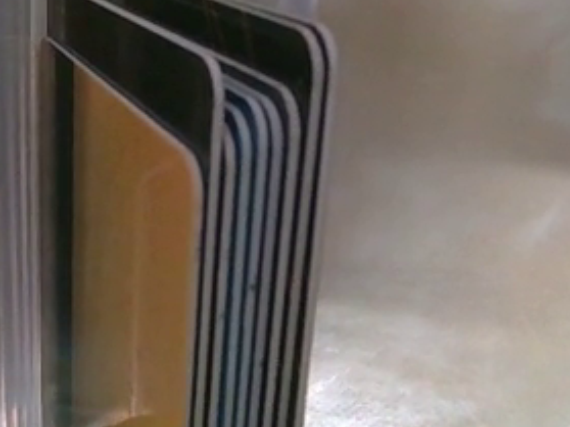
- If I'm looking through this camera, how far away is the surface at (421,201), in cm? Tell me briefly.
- Along the camera's viewing axis, the surface at (421,201) is 12.8 cm out.
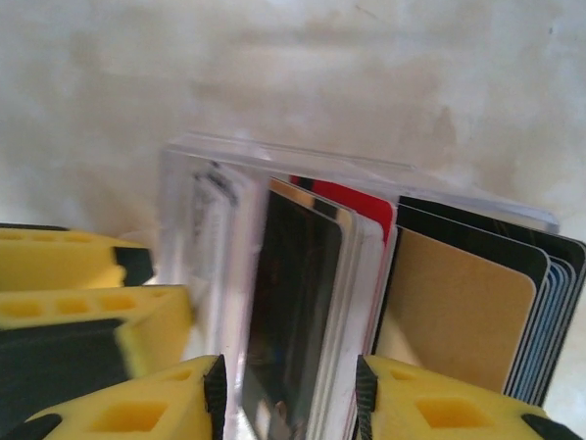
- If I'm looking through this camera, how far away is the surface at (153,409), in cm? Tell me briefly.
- Along the camera's viewing axis, the surface at (153,409) is 6.9 cm out.
